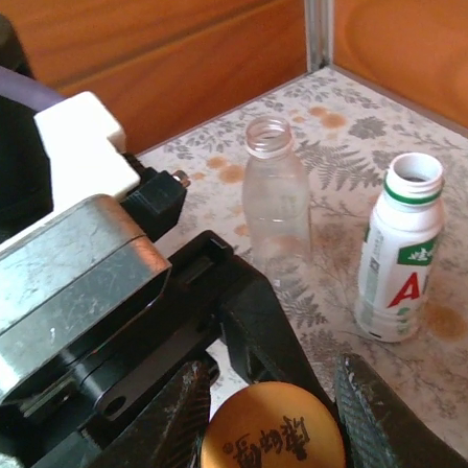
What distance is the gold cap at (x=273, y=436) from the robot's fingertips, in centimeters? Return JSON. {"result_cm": 1.8}
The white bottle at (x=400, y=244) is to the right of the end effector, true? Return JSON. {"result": true}
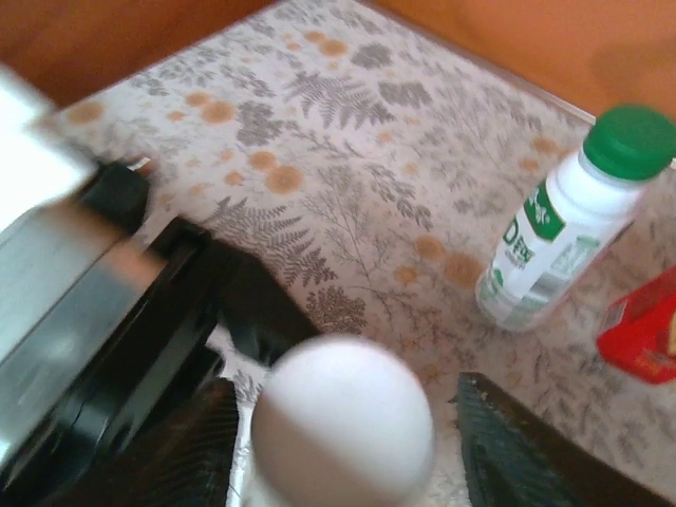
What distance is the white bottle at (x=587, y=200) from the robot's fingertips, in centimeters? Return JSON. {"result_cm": 19.5}
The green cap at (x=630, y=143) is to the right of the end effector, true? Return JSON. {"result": true}
